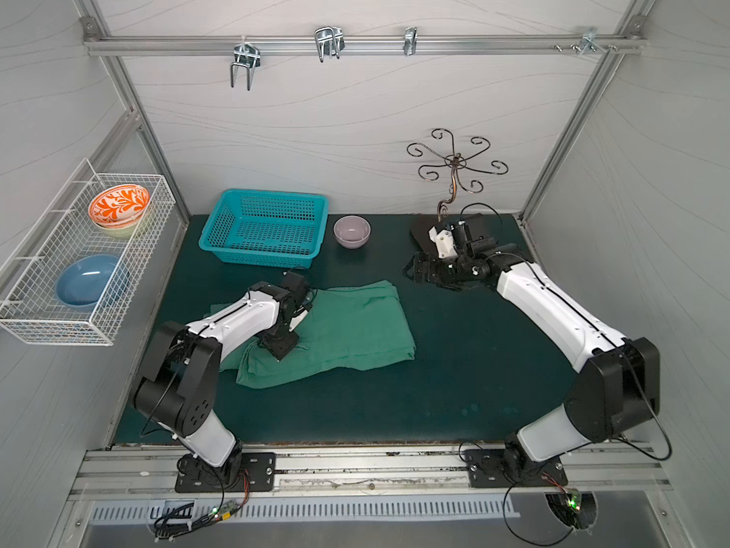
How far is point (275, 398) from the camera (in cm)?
87.0
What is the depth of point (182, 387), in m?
0.454
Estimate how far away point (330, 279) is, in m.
1.182
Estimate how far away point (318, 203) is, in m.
1.152
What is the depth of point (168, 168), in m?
1.091
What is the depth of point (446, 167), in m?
0.910
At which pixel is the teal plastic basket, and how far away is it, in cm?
(292, 224), 120.1 cm
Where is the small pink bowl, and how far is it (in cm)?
(351, 231), 114.5 cm
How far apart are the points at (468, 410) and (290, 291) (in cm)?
50.8
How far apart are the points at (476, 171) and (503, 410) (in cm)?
57.4
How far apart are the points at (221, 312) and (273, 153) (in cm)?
64.6
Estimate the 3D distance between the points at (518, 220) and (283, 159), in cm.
82.7
